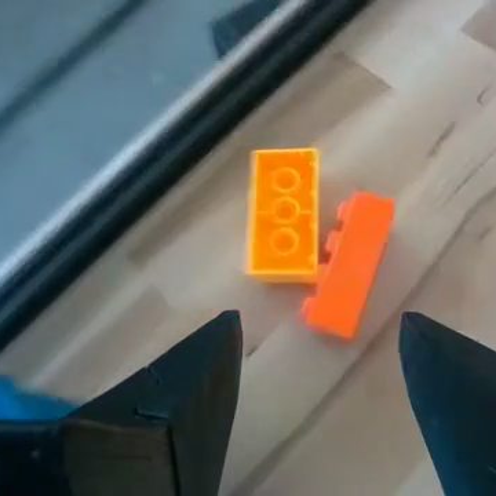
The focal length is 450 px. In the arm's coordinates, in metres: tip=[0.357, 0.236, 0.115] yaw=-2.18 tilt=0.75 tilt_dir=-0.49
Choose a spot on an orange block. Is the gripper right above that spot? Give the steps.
Orange block: at (283, 194)
Going straight down, the gripper lands at: (331, 381)
Gap right in the image: about -0.019 m
Gap up in the image: about 0.084 m
Image right, in the arm's axes = (cos(yaw), sin(yaw)) = (cos(-2.18), sin(-2.18)) = (-0.572, -0.820)
Image up, in the arm's axes = (-sin(yaw), cos(yaw)) = (0.820, -0.572)
Move = gap right * image right + gap up * image up = -0.019 * (-0.572, -0.820) + 0.084 * (0.820, -0.572) = (0.080, -0.032) m
New position = tip + move = (0.357, 0.236) + (0.080, -0.032) = (0.437, 0.204) m
Length of the move = sqrt(0.080^2 + (-0.032)^2) = 0.086 m
Lined up (within 0.02 m)? 0.086 >= 0.02, so no
